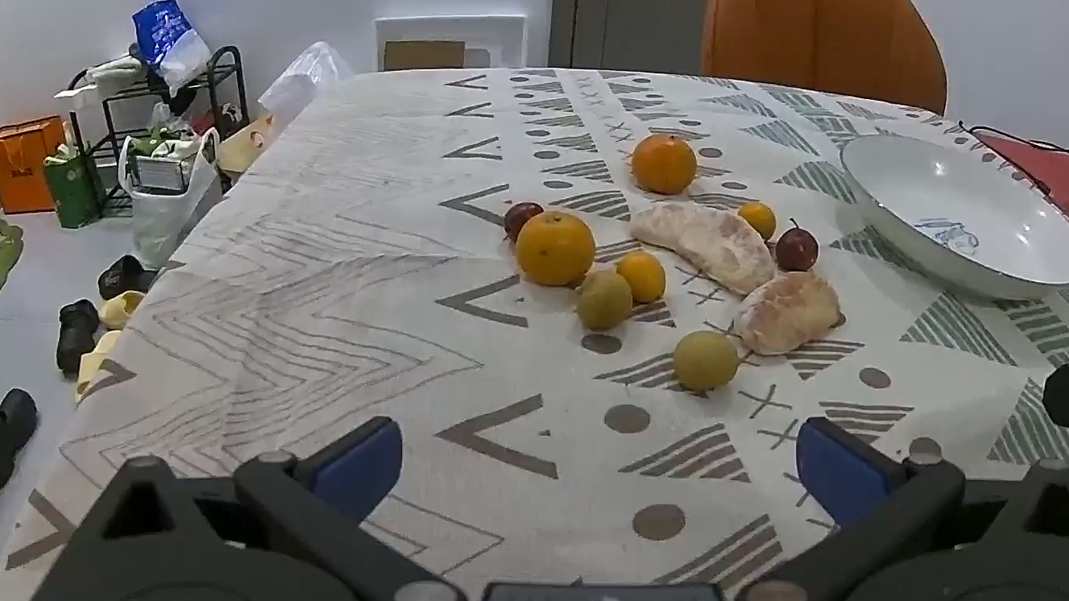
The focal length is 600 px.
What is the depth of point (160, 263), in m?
1.398
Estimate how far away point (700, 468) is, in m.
0.218
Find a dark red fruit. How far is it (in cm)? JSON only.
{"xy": [526, 209], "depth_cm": 32.4}
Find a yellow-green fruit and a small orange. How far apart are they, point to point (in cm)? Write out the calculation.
Yellow-green fruit: at (705, 362), depth ≈ 24.6 cm
Small orange: at (553, 246), depth ≈ 29.0 cm
Difference in the image plane ≈ 8.4 cm
Depth difference = 29.0 − 24.6 = 4.4 cm
Total distance = √(difference in the image plane² + depth difference²) = √(8.4² + 4.4²) = 9.5 cm
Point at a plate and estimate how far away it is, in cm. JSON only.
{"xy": [978, 227], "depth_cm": 40.6}
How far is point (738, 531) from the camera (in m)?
0.196
